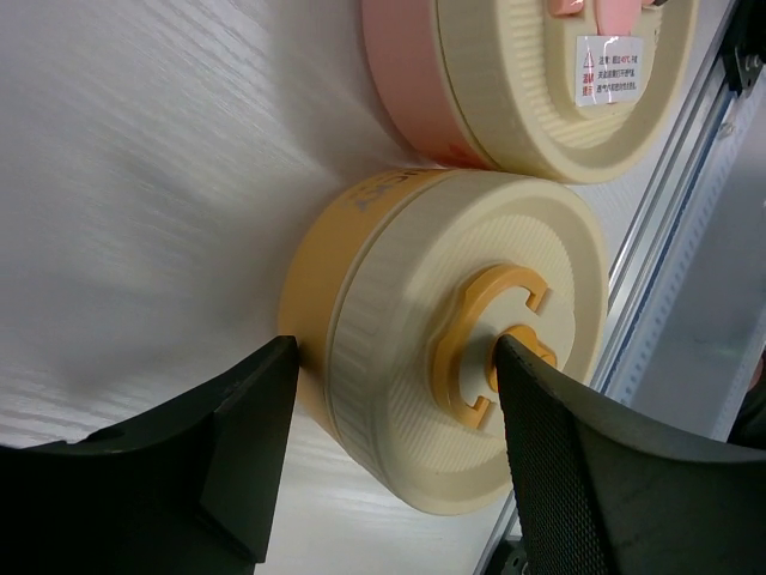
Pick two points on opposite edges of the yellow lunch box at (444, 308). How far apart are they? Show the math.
Physical span: about 10.0 cm
Edges: (346, 451), (535, 178)
Span in the image = sqrt((535 - 346)^2 + (451 - 178)^2) = 332 px
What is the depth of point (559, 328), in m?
0.171
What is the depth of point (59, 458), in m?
0.046
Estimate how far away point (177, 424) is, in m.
0.081
